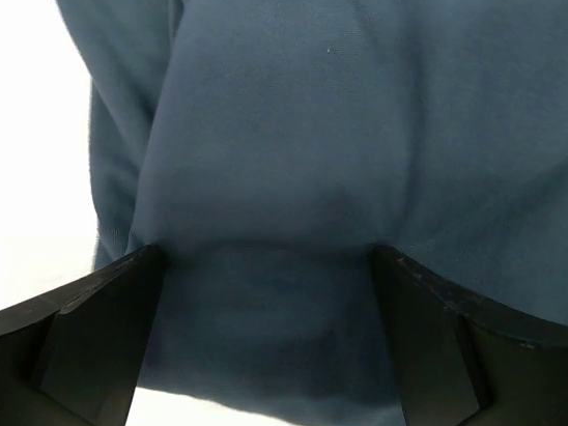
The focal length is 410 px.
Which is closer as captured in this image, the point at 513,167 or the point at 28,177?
the point at 513,167

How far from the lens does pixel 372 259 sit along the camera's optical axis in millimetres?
144

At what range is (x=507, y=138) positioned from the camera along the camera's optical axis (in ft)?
0.408

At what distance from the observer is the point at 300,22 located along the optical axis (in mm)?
119

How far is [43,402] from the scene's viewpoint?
0.254 ft

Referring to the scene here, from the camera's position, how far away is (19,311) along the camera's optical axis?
0.281 feet

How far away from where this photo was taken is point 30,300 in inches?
3.66

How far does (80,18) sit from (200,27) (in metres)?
0.043

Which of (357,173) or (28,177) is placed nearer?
(357,173)

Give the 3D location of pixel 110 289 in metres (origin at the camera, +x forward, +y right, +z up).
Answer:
(0.107, -0.046, -0.020)

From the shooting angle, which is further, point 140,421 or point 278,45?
point 140,421

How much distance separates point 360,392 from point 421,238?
0.058 metres

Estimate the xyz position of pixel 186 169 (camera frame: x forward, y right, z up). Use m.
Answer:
(0.124, -0.030, 0.013)

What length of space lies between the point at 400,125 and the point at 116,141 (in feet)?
0.315

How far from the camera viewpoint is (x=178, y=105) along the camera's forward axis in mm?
123

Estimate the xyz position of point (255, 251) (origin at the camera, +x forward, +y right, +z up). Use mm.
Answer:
(134, -9, -13)

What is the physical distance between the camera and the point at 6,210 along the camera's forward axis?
0.149 metres

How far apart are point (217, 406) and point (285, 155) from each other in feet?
0.354

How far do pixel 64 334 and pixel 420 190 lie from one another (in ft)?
0.347

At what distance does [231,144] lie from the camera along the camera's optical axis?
0.123 metres

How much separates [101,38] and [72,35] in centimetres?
1.1
